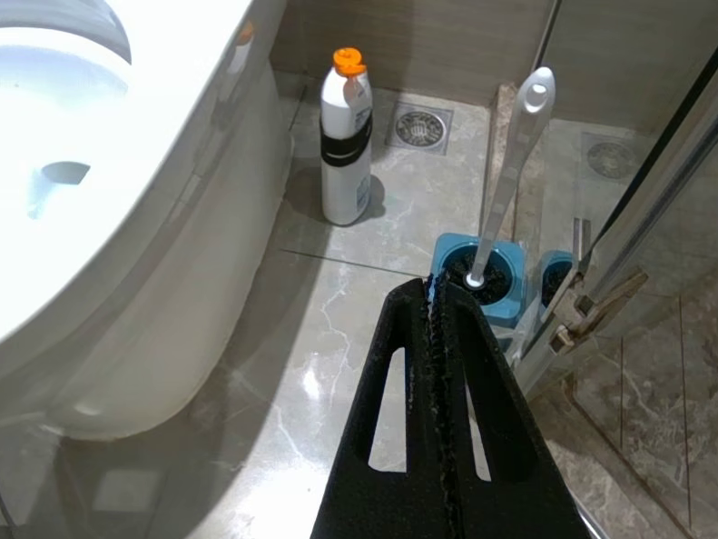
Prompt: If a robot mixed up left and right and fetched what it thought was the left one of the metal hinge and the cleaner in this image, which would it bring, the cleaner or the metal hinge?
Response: the metal hinge

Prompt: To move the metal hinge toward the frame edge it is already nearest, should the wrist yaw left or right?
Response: left

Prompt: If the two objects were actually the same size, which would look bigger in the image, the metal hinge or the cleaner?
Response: the metal hinge

